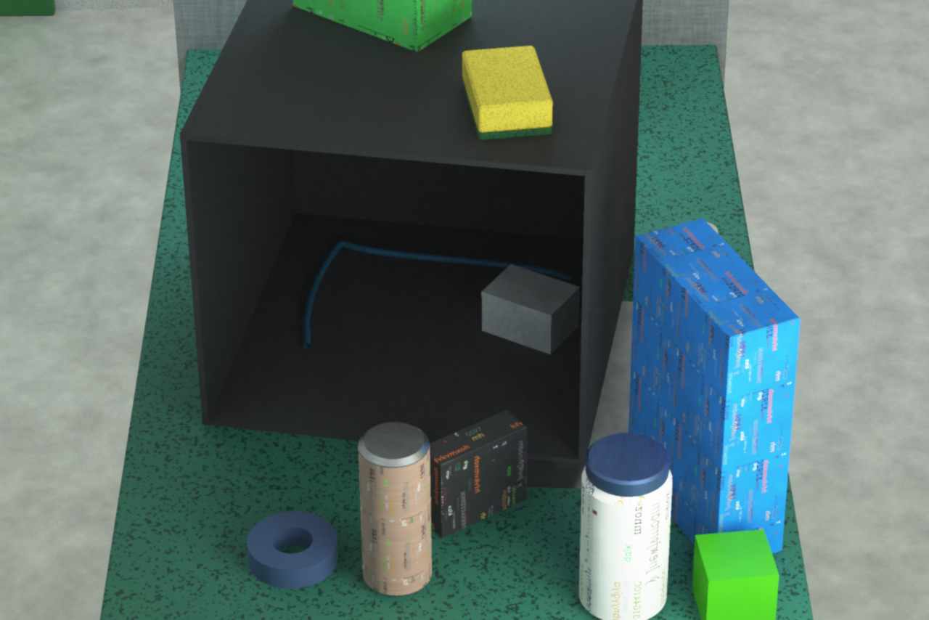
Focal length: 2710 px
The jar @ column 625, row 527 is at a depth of 1.98 meters.
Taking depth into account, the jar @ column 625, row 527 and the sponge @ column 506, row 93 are 0.35 meters apart.
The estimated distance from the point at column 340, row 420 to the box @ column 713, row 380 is 0.37 meters.
